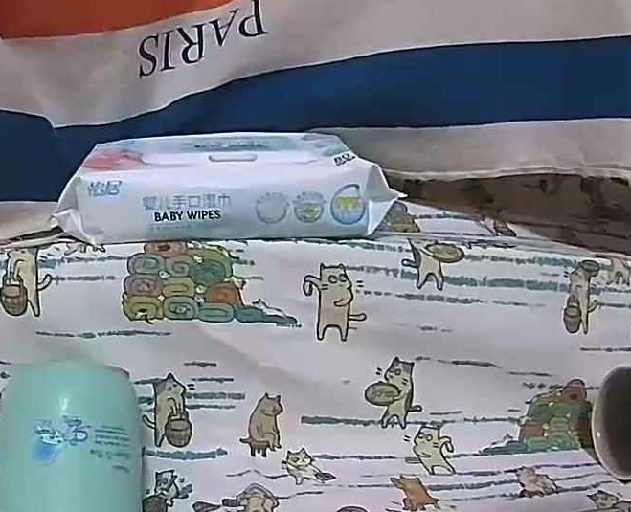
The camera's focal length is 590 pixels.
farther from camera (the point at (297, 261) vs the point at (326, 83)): point at (326, 83)
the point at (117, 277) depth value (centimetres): 34.9
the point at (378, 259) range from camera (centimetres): 38.8
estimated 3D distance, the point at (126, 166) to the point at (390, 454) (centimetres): 26.8
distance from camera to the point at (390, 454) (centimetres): 40.3
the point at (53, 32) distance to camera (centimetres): 37.6
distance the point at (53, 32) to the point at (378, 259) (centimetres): 28.1
